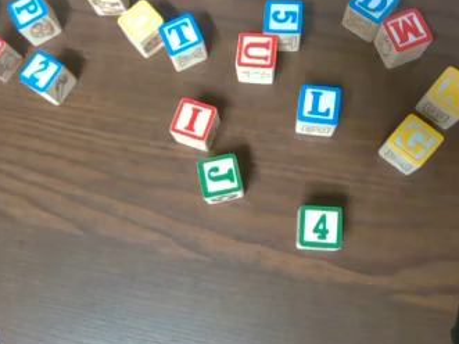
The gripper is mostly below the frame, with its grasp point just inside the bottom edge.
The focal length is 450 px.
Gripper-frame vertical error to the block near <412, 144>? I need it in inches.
1.7 in down
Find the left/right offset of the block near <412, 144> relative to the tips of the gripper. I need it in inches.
5.7 in to the right
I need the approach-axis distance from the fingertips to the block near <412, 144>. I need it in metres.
0.236 m
